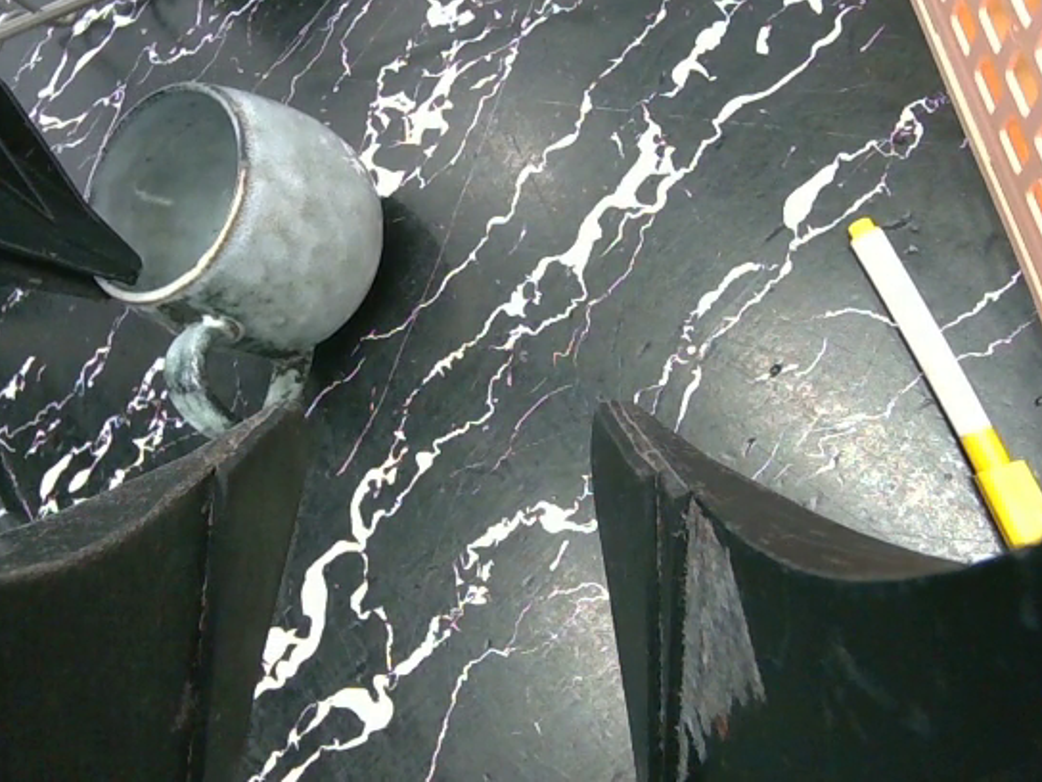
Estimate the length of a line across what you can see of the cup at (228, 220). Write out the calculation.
Real size ≈ 10.9 cm
Opposite edges: (150, 95), (312, 354)
Size in the image = √((312 - 150)² + (354 - 95)²) = 305 px
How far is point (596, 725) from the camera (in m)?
0.242
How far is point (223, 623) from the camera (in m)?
0.101
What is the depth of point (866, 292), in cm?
24.0
